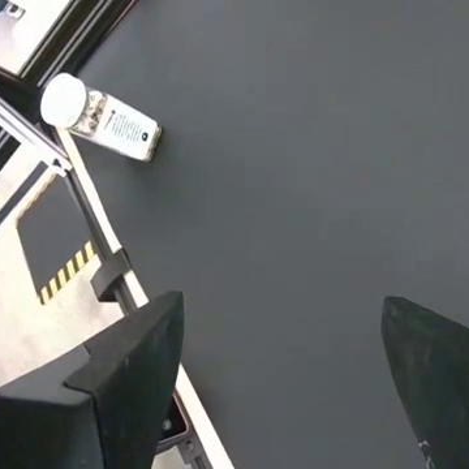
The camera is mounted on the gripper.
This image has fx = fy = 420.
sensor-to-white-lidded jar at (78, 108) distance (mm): 355
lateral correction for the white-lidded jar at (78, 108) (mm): left 152
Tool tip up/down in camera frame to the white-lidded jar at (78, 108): up
